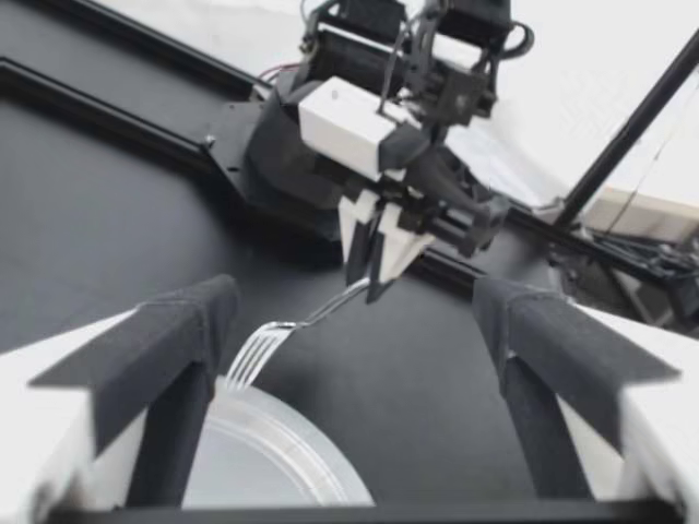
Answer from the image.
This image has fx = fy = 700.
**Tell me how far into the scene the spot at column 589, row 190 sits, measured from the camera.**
Approximately 80.4 cm

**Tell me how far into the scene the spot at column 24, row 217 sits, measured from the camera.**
Approximately 51.2 cm

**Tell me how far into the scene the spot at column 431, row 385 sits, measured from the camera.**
Approximately 56.7 cm

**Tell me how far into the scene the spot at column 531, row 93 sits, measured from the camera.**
Approximately 86.6 cm

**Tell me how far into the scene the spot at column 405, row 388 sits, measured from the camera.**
Approximately 55.3 cm

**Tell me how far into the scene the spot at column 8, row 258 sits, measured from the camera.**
Approximately 48.0 cm

